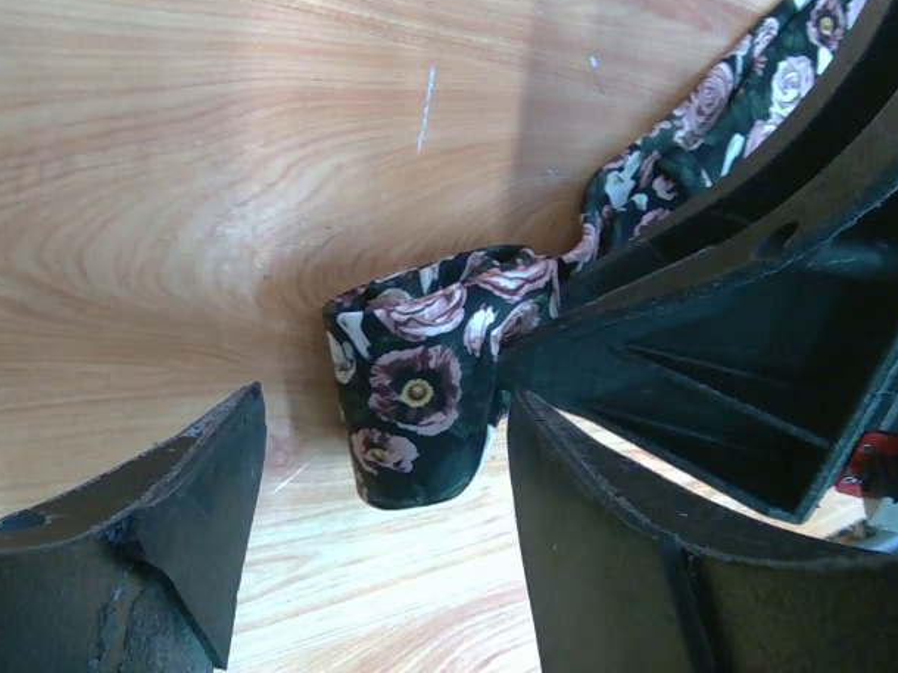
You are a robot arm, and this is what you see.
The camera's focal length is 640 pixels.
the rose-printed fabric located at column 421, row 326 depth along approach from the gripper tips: 1.0 centimeters.
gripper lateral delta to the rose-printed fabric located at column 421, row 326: Right: 0.8 centimeters.
